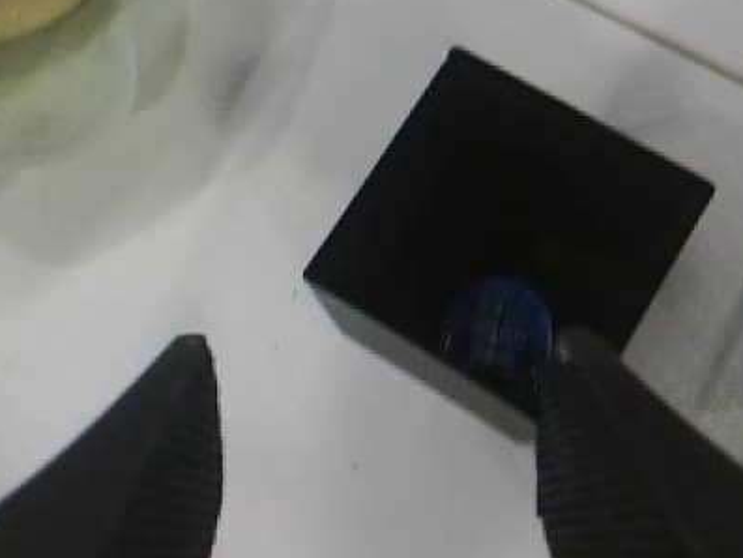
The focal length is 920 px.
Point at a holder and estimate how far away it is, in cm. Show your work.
Position in the image: (511, 221)
Endpoints: (377, 164), (637, 326)
Apparent size = √((637 − 377)² + (326 − 164)²) = 306 px
Real size ≈ 7.1 cm
Distance = focal length × real size / apparent size = 920 × 7.1 / 306 = 21.3 cm
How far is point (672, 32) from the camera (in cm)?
34.6
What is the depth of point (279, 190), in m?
0.330
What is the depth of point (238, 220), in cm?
32.7
